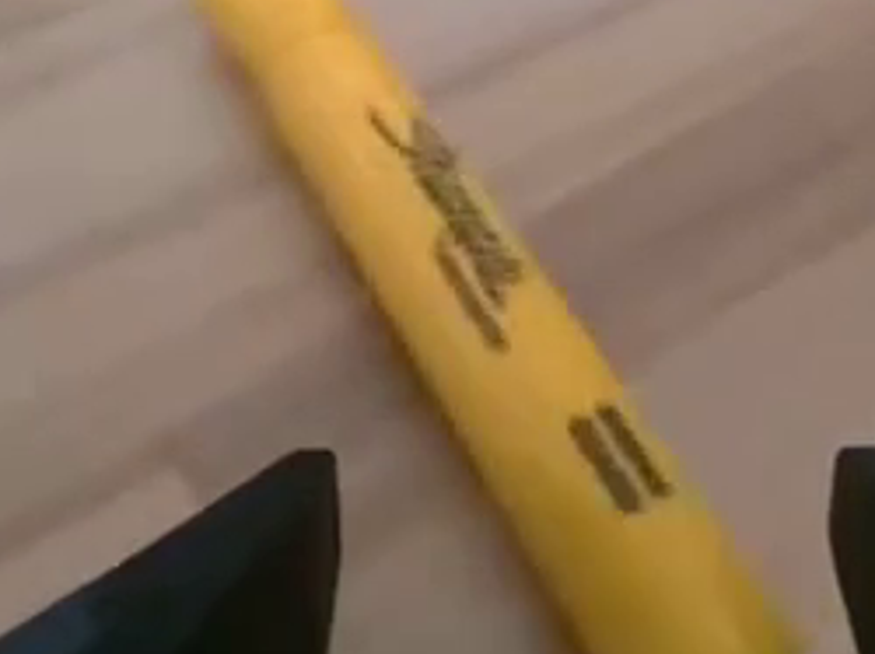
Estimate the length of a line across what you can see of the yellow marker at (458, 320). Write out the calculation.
Physical span ≈ 1.7 cm
Endpoints: (411, 352), (537, 269)
Apparent span = √((537 - 411)² + (352 - 269)²) = 151 px
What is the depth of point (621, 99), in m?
0.16
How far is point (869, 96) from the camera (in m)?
0.17
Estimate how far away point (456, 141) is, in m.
0.15
